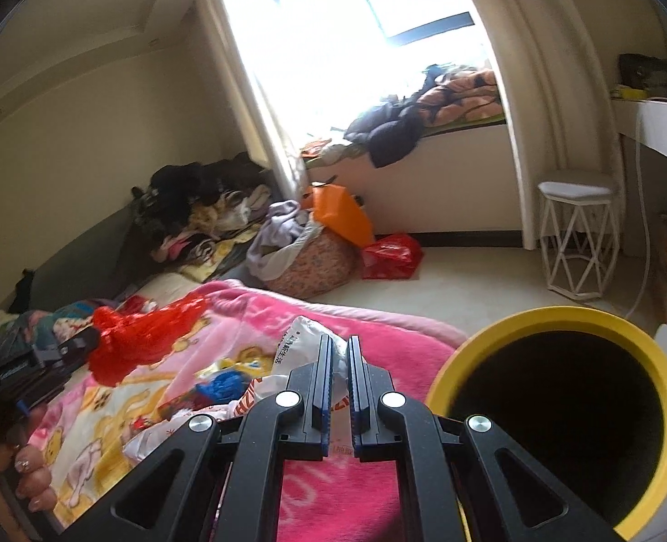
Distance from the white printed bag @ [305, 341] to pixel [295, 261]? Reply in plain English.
Measured in 3D, the distance from pixel [295, 261] to the white printed bag @ [305, 341] is 1.38 m.
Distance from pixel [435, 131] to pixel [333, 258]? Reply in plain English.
Measured in 3D, the distance from pixel [333, 258] to pixel [435, 131] is 0.88 m.
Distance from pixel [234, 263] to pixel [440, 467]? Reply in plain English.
Measured in 3D, the distance from pixel [440, 467] to pixel [234, 263] is 1.78 m.
